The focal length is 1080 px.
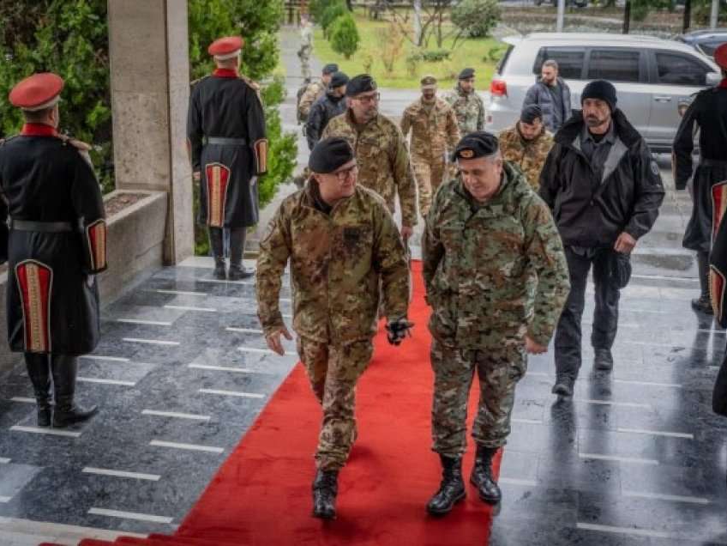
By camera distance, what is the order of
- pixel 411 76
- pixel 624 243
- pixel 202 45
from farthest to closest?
pixel 411 76
pixel 202 45
pixel 624 243

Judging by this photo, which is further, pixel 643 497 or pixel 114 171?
pixel 114 171

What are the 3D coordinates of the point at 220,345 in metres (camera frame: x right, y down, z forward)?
(-1.00, 0.51, 7.57)

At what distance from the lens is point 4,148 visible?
5.82 meters

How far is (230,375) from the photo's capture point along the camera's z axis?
276 inches

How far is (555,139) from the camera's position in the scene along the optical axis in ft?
21.1

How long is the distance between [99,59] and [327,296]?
5.92m

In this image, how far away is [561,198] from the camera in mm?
6457

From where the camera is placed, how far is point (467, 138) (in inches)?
191

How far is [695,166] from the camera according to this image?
8477 mm

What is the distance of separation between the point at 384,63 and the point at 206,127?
20.9 metres

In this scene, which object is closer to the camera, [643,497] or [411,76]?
[643,497]

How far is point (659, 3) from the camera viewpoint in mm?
30891

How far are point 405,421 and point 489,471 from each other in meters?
1.00

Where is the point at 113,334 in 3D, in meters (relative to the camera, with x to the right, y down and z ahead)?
(-1.80, 0.44, 7.79)

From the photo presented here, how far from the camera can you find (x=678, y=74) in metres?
15.8

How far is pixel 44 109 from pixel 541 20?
3226 cm

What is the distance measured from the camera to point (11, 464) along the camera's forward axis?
226 inches

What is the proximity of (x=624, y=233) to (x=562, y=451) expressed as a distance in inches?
53.1

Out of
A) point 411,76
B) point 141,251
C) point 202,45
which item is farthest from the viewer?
point 411,76

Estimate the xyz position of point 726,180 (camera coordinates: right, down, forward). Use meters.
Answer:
(2.74, -0.70, 8.15)

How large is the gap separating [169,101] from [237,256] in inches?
56.5
